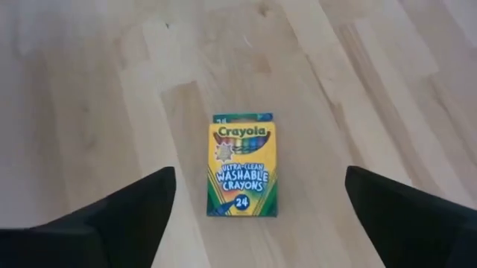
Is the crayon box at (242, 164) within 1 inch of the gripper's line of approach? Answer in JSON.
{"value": false}
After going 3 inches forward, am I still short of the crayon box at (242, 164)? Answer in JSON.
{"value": true}
